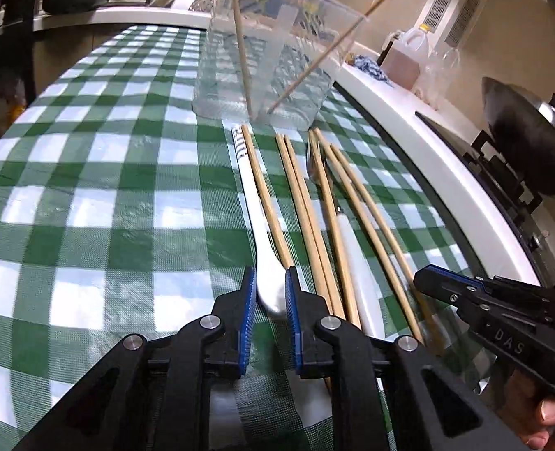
Question: the depth at the spot at pixel (249, 72)? A rough figure will do. Don't use digits.
Answer: two hundred ten millimetres

Question: From this vantage point, how far off is the spot at pixel (396, 64)? A rough figure will do. Don't use digits.
Answer: six hundred twenty-six millimetres

Question: what depth is the spot at pixel (248, 5) at
A rough figure will do. Don't use digits.
Answer: one hundred fifty-three millimetres

Question: Camera distance of the spot at pixel (209, 361)? A rough figure will do. Don't use digits.
Answer: sixty-six millimetres

Question: The spot at pixel (356, 184) is how far from the camera? A rough figure will do. Don't use digits.
Answer: two hundred thirty-three millimetres

Question: Estimate the camera's range to the spot at pixel (233, 276). A rough figure will do. Don't use digits.
Answer: one hundred thirty-six millimetres

Question: Depth estimate for the spot at pixel (148, 206), please. A rough figure will do. Don't use digits.
Answer: one hundred forty-three millimetres

Question: what's the real distance the spot at pixel (396, 64) to the spot at pixel (356, 184)
A rough figure will do. Don't use digits.
Answer: six hundred eighty-nine millimetres

